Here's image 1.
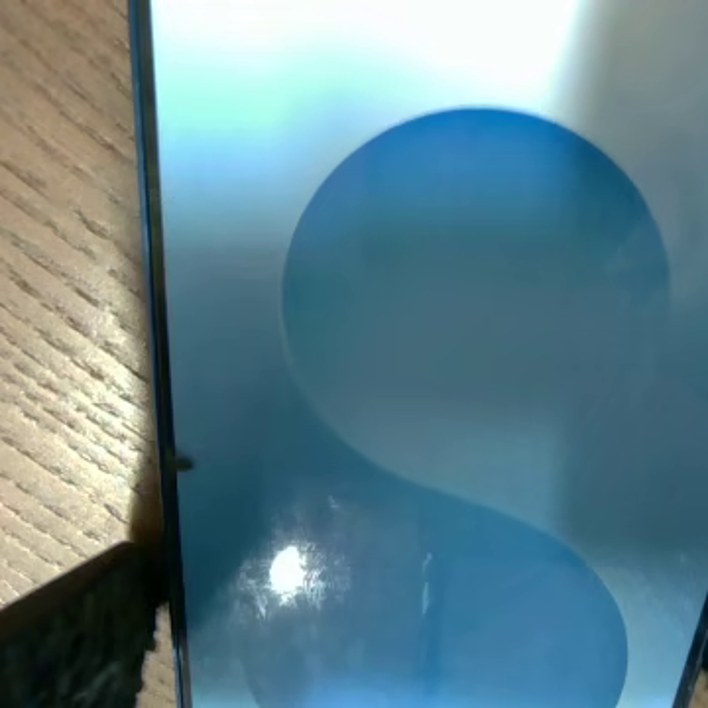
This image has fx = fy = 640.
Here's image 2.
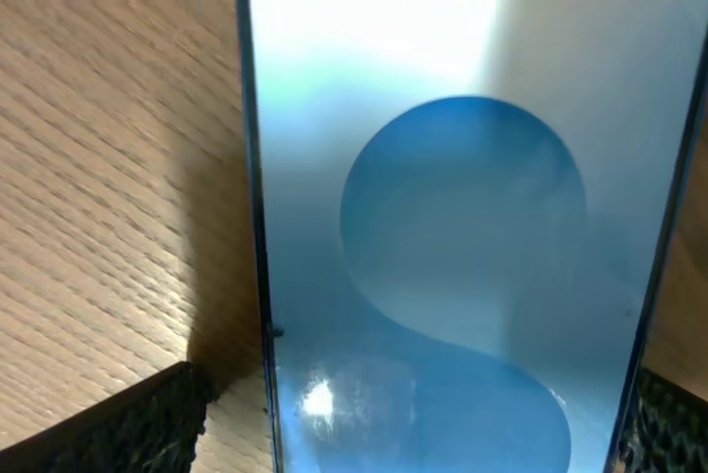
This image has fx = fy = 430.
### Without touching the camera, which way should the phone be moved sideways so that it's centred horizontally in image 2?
Left

